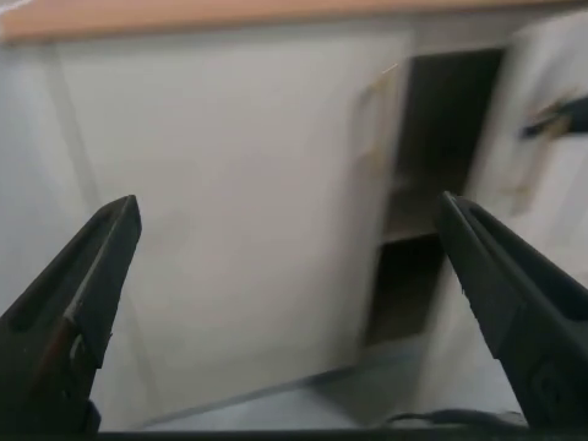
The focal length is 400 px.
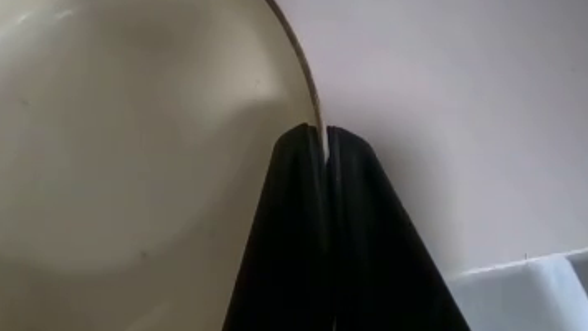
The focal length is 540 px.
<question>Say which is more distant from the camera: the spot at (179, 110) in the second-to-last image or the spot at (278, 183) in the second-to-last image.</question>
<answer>the spot at (278, 183) in the second-to-last image</answer>
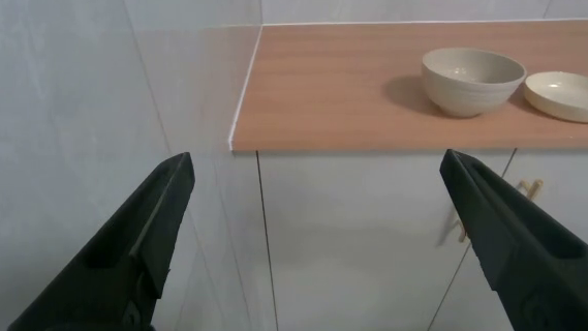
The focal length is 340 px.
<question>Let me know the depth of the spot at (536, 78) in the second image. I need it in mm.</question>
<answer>Its depth is about 160 mm.</answer>
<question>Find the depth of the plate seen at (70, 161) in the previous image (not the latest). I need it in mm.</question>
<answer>I'd estimate 172 mm.</answer>
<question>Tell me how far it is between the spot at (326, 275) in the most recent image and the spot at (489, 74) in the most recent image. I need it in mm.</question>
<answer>Estimated: 479 mm.</answer>
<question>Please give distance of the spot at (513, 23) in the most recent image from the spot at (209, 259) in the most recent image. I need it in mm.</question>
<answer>Somewhere around 1037 mm.</answer>
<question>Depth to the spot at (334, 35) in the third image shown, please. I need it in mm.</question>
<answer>Somewhere near 849 mm.</answer>
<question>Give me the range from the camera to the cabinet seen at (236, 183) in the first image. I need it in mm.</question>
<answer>Close to 493 mm.</answer>
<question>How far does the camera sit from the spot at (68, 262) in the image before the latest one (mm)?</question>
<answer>The camera is 174 mm from the spot at (68, 262) in the image before the latest one.</answer>
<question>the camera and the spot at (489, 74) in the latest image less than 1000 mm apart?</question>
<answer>Yes</answer>
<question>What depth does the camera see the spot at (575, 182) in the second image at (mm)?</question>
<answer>Close to 154 mm.</answer>
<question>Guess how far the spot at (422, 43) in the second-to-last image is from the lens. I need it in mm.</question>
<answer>The depth is 168 mm.</answer>
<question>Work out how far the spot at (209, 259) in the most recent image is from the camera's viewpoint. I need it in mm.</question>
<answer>Maybe 362 mm.</answer>
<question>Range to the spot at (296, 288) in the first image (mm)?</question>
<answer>Roughly 646 mm from the viewpoint.</answer>
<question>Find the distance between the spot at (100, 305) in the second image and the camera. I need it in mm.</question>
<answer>I'd estimate 172 mm.</answer>
